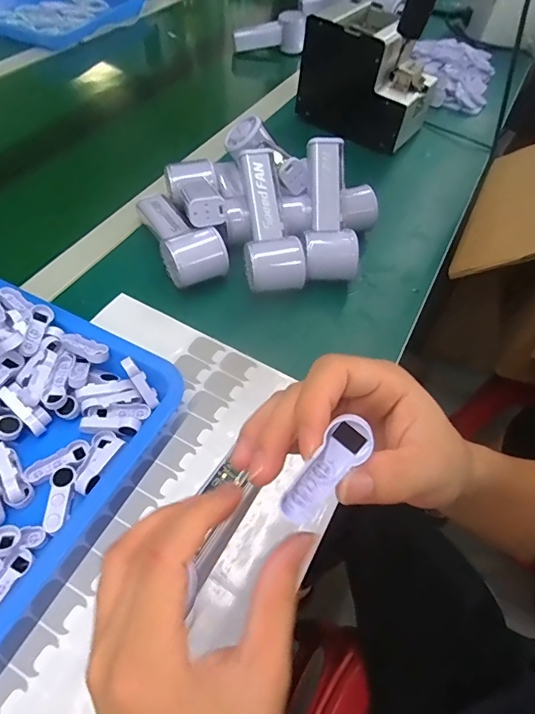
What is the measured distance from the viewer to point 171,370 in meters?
0.40

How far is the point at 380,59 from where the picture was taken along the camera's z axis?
2.004ft

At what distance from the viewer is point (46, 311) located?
1.387 ft

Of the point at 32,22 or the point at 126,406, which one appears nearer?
the point at 126,406

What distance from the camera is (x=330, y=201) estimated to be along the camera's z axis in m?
0.49

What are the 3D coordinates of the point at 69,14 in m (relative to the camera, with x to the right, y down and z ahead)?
(-0.401, -0.693, 0.914)

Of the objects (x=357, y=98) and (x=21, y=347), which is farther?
(x=357, y=98)

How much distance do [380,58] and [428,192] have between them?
0.19 m

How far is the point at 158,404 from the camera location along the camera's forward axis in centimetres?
40.1

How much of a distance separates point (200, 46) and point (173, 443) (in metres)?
1.26

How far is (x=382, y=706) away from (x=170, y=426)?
36.7 cm

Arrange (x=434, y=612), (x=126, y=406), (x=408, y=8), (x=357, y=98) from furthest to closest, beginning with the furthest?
1. (x=357, y=98)
2. (x=408, y=8)
3. (x=434, y=612)
4. (x=126, y=406)

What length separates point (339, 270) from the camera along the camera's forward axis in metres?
0.49

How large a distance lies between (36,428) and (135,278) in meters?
0.24

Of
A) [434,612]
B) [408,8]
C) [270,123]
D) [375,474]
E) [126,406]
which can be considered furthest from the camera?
[270,123]

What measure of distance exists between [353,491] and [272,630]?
0.07 metres

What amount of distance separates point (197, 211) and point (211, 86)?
1.13 m

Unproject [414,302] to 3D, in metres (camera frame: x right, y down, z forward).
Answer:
(0.167, -0.062, 0.512)

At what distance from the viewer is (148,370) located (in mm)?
407

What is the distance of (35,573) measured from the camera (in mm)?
326

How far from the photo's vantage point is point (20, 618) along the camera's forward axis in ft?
1.02

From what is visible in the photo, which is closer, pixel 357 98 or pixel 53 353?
pixel 53 353

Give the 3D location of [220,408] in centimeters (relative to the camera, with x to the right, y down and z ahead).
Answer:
(-4.3, 4.7, 41.8)
